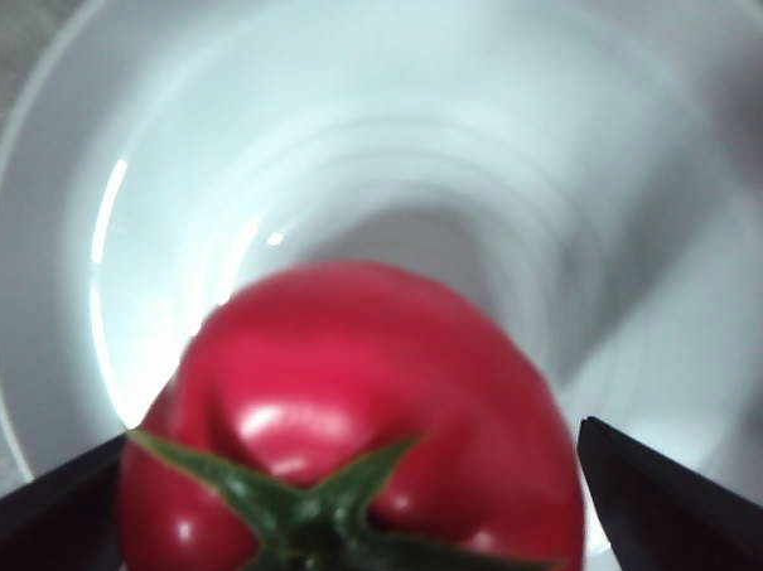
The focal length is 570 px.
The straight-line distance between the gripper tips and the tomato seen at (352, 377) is 5.3 cm.
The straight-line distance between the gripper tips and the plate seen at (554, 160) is 7.0 cm.
